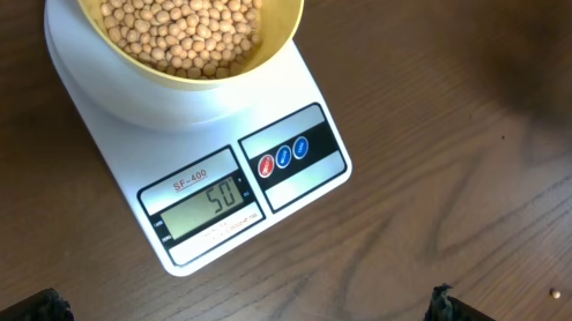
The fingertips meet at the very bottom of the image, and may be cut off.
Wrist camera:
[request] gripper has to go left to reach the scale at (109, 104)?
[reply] Yes
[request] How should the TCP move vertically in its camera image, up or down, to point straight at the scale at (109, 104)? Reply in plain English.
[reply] Move up in the image.
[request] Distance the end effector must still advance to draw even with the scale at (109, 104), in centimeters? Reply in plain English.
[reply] Approx. 14.4 centimeters.
